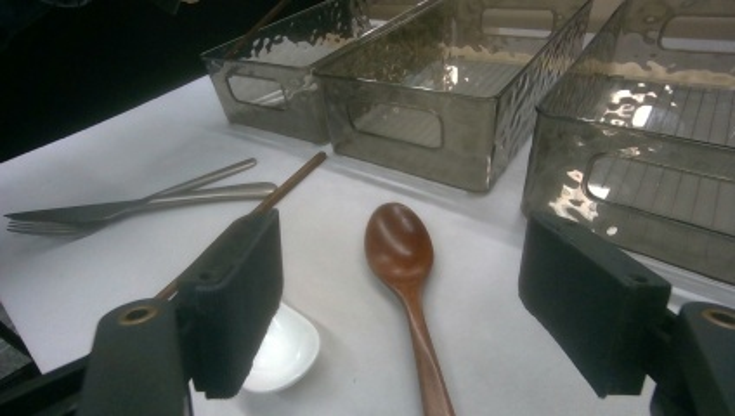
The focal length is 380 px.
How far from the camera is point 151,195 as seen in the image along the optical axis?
1.113 ft

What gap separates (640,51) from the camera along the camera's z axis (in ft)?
1.19

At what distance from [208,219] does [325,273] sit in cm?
12.0

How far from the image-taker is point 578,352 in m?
0.08

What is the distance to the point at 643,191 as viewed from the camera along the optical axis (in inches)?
10.00

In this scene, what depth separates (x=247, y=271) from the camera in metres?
0.07

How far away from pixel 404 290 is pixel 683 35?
35.9 centimetres

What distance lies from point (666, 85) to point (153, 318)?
1.515 feet

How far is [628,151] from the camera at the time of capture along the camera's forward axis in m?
0.18

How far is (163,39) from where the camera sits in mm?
592

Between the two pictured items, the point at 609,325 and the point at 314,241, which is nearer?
the point at 609,325

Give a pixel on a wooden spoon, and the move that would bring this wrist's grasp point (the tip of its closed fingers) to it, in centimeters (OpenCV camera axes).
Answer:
[403,260], offset (1.2, 2.4, 10.7)

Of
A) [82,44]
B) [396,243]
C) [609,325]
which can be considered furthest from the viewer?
[82,44]

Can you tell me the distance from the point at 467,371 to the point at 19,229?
361mm

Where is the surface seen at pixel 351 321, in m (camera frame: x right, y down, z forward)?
(-0.009, 0.064, 0.212)

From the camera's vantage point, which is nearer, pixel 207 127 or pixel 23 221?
pixel 23 221

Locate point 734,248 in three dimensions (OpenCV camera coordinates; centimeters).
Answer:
(17.8, 2.0, 18.2)

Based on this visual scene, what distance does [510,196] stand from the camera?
27.3cm
